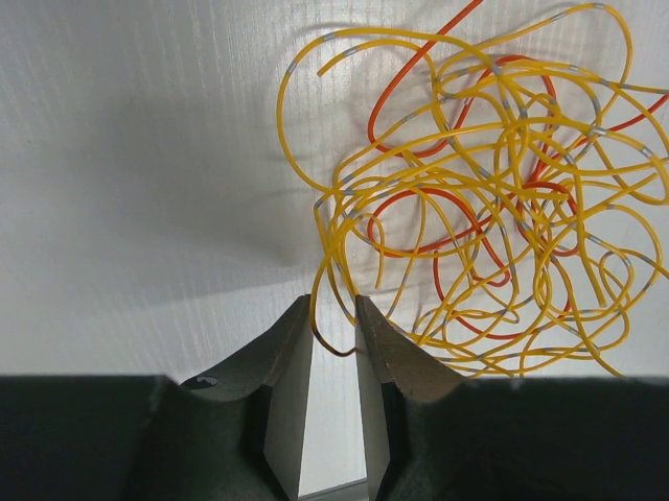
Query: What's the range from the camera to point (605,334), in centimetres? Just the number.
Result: 22.0
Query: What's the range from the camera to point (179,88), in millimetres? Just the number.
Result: 115
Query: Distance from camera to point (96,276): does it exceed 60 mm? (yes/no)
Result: Yes.
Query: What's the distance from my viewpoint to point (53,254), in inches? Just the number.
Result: 5.2
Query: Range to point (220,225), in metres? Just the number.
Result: 0.140
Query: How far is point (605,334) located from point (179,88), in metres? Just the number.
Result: 0.241
